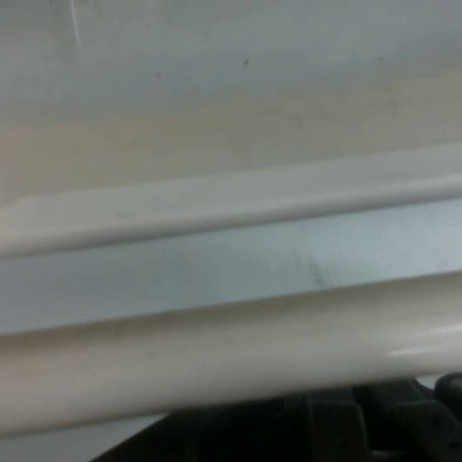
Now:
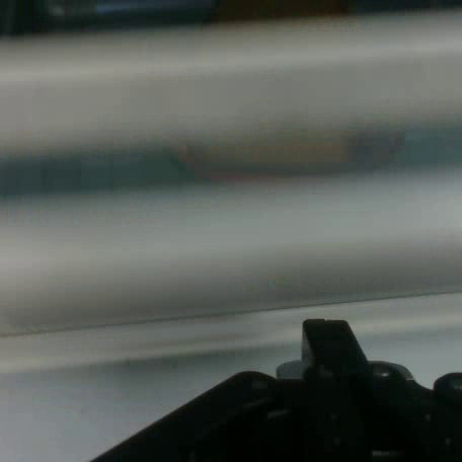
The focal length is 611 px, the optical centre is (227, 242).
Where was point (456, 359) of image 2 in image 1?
out of view
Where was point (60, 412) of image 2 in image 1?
out of view
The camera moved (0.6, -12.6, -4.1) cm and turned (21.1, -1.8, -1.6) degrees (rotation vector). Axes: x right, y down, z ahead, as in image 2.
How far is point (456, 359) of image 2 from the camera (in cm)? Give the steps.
Same point in image 1: out of view, so can't triangulate
Depth by eye ~ 37.7 cm
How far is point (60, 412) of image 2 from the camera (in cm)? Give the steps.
Same point in image 1: out of view, so can't triangulate
Depth by eye ~ 36.4 cm
